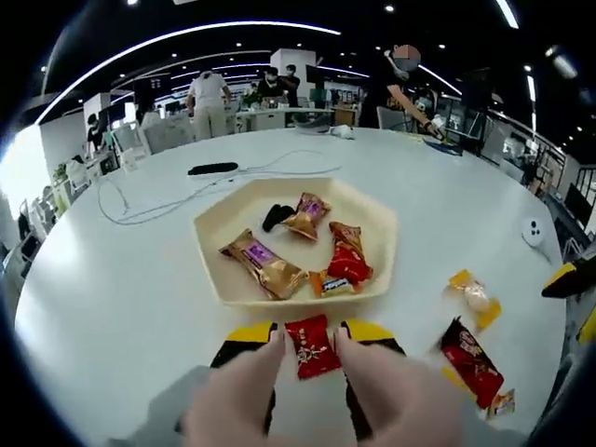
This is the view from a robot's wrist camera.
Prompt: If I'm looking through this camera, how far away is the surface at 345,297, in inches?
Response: 4.9 in

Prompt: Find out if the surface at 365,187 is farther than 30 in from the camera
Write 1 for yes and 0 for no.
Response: 0

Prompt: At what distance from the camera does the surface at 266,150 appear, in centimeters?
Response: 51.3 cm

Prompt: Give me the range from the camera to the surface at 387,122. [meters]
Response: 1.136 m

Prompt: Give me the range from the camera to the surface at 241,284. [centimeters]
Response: 15.1 cm

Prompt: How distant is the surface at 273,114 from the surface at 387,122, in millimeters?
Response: 1760 mm

